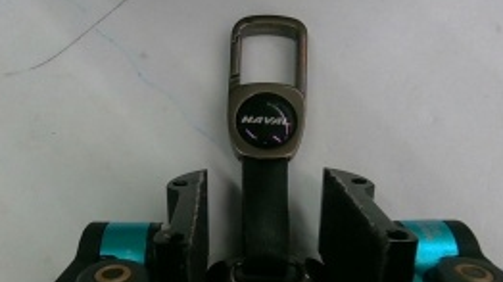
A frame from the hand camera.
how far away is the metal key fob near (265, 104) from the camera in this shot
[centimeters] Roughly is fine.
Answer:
I'd say 10 cm.
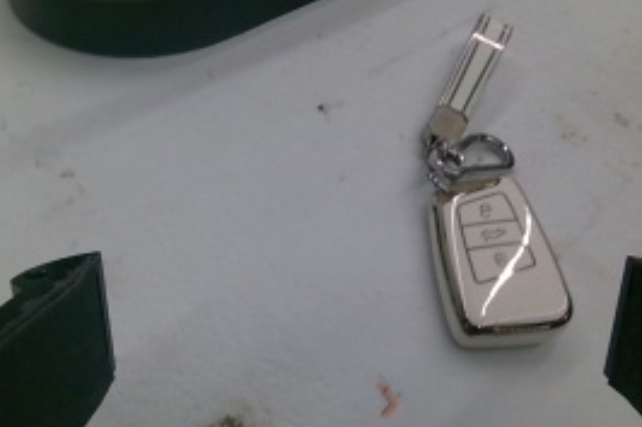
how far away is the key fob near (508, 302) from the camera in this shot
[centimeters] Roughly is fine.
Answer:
I'd say 17 cm.
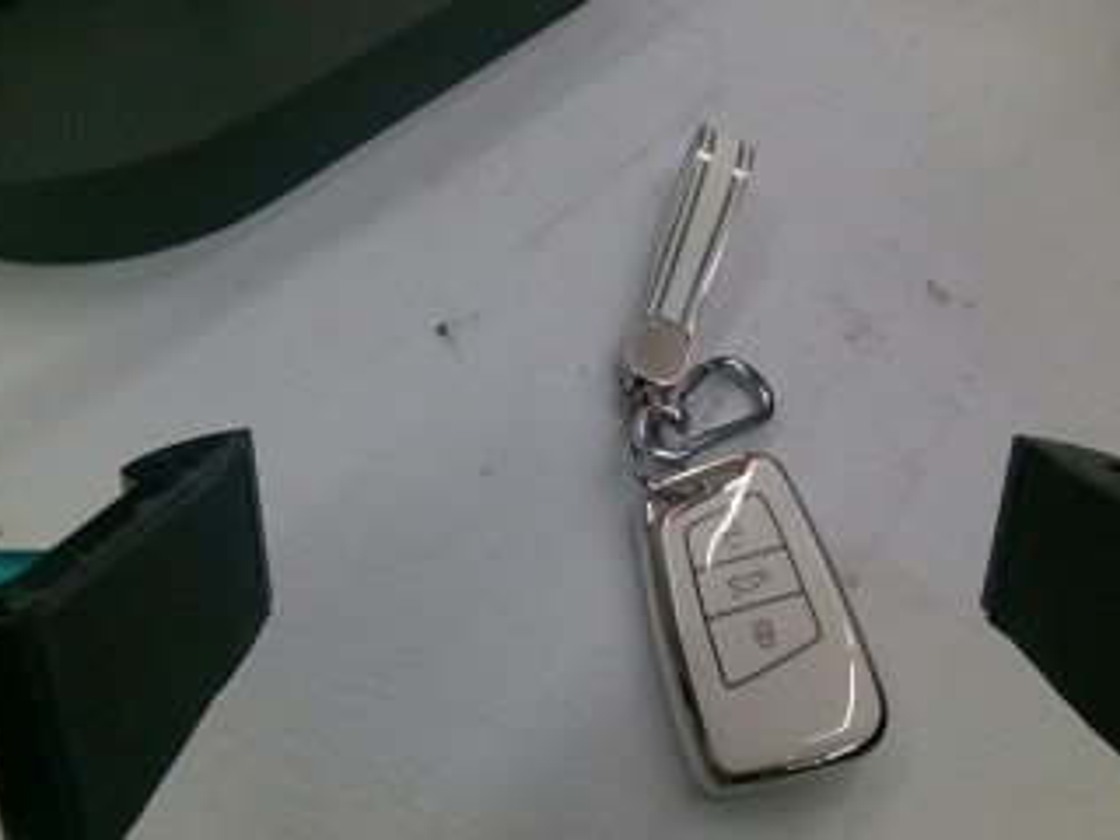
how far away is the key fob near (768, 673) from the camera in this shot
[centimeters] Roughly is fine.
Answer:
I'd say 15 cm.
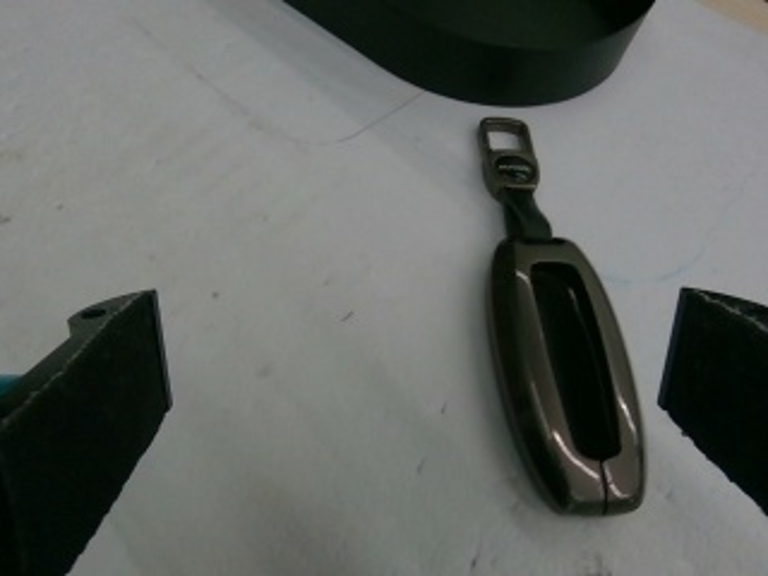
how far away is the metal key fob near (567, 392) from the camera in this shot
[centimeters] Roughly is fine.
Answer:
I'd say 15 cm.
